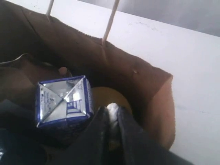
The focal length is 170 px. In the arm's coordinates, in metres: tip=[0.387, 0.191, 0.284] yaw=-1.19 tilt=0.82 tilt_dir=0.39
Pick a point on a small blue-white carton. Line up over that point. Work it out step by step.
Small blue-white carton: at (63, 99)
Going straight down, the gripper lands at: (108, 147)
Gap right in the picture ~ -0.040 m
Gap up in the picture ~ 0.022 m
Picture right, in the arm's axes = (cos(yaw), sin(yaw)) = (cos(-1.19), sin(-1.19)) = (0.372, -0.928)
Picture up, in the arm's axes = (-sin(yaw), cos(yaw)) = (0.928, 0.372)
Move = gap right * picture right + gap up * picture up = -0.040 * (0.372, -0.928) + 0.022 * (0.928, 0.372) = (0.006, 0.045) m
Target = tip + move = (0.387, 0.191) + (0.006, 0.045) = (0.393, 0.236) m
Distance to move = sqrt(0.006**2 + 0.045**2) = 0.045 m
Already lined up (within 0.02 m)? 0.045 >= 0.02, so no
